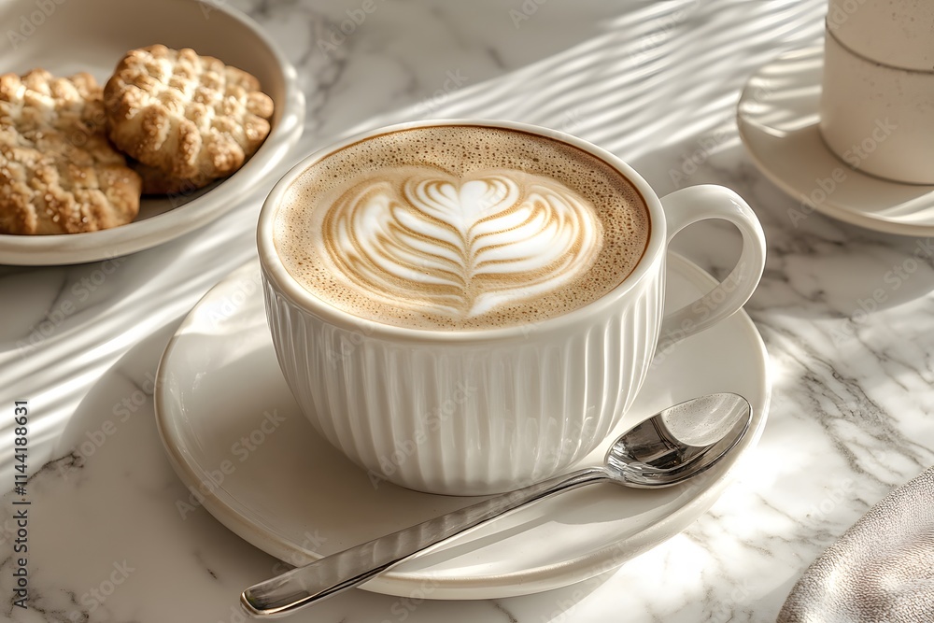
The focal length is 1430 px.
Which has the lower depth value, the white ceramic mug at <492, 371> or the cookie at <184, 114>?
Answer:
the white ceramic mug
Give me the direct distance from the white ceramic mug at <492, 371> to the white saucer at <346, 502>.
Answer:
58 mm
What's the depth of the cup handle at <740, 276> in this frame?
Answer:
375 mm
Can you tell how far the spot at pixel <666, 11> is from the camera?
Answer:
598 mm
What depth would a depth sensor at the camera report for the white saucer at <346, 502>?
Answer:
357 mm
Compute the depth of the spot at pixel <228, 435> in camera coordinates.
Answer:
373 mm
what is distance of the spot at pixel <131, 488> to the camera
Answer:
378 mm
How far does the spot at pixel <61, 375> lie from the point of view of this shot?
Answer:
421 mm
